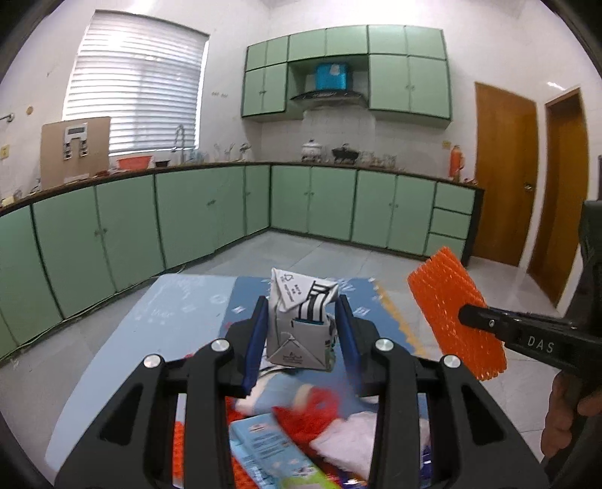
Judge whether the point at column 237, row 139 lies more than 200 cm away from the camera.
yes
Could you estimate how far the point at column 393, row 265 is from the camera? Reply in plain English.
The depth is 188 cm.
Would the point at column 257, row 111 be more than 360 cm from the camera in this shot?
no
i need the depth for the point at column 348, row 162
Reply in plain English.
It's 228 cm away.
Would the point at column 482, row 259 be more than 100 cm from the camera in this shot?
yes
